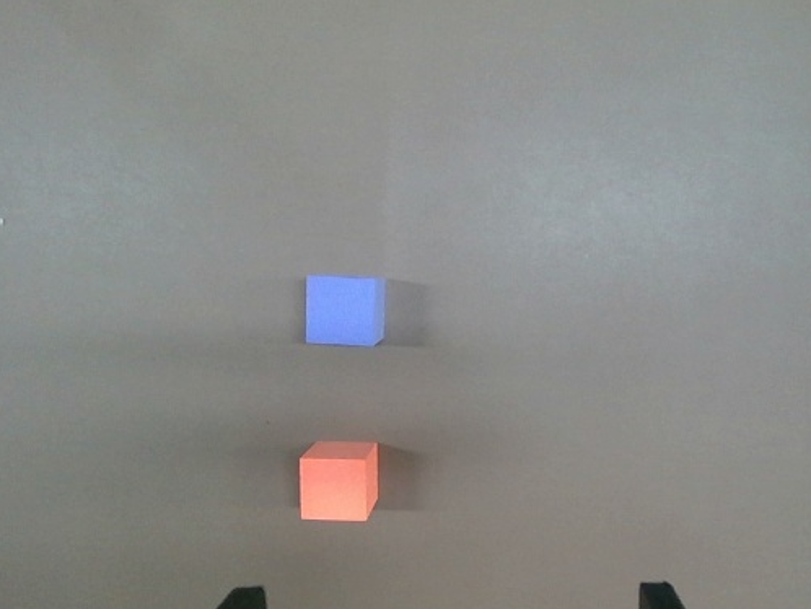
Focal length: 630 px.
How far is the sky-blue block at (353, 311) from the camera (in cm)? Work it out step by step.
Physical span ≈ 6.7 cm
Opposite edges: (306, 311), (383, 311)
Span in the image = 383 − 306 = 77 px
Distance = focal length × physical span / span in the image = 630 × 6.7 / 77 = 54.8 cm
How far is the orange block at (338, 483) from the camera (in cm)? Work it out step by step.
Physical span ≈ 7.6 cm
Opposite edges: (338, 442), (338, 520)
Span in the image = 520 − 442 = 78 px
Distance = focal length × physical span / span in the image = 630 × 7.6 / 78 = 61.4 cm
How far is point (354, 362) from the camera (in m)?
0.63
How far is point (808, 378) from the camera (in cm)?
62.7
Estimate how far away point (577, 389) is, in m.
0.63
